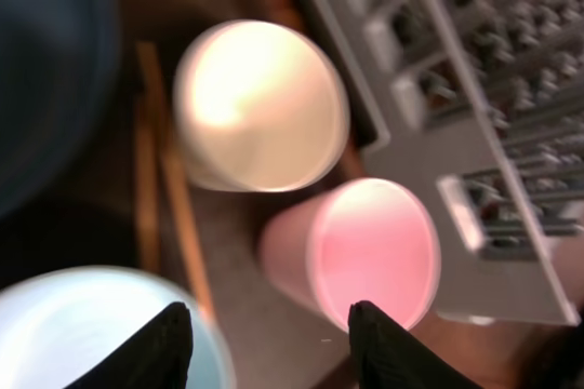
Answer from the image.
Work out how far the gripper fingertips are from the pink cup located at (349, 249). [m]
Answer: 0.123 meters.
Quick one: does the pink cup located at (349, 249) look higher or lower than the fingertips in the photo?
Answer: Higher.
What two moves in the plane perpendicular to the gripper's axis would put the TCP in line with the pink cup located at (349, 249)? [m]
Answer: 0.049 meters to the right, 0.048 meters down.
